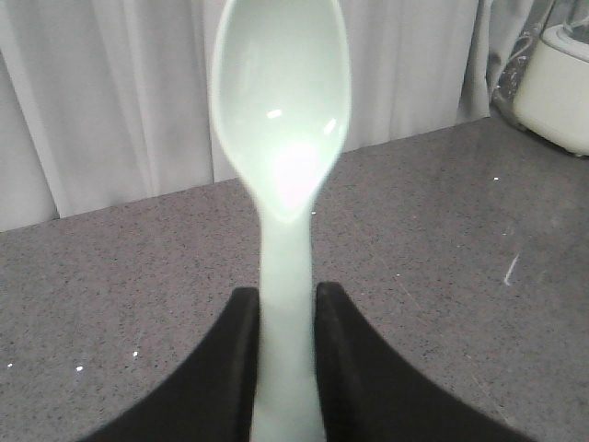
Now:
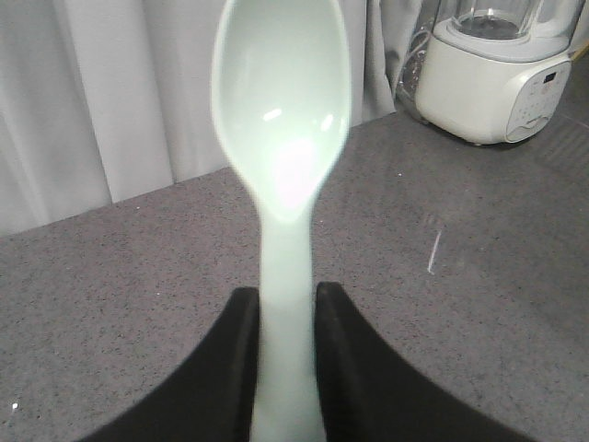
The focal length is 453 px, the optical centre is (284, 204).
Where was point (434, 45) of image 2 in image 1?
[542, 50]
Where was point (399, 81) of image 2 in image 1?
[497, 85]
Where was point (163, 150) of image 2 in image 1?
hidden
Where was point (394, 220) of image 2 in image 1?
[490, 223]
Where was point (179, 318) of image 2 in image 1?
hidden
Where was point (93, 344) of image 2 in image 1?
[203, 308]
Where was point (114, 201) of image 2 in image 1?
[216, 181]
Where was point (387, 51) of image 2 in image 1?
[490, 54]
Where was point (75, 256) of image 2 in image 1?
[183, 227]
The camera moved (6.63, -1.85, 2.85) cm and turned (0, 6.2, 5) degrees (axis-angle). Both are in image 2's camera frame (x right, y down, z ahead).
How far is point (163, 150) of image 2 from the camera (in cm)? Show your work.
Match in image 1: hidden, so can't triangulate
Estimated depth ≈ 67.8 cm
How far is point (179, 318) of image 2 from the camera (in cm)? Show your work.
Match in image 1: hidden, so can't triangulate
Estimated depth ≈ 53.2 cm
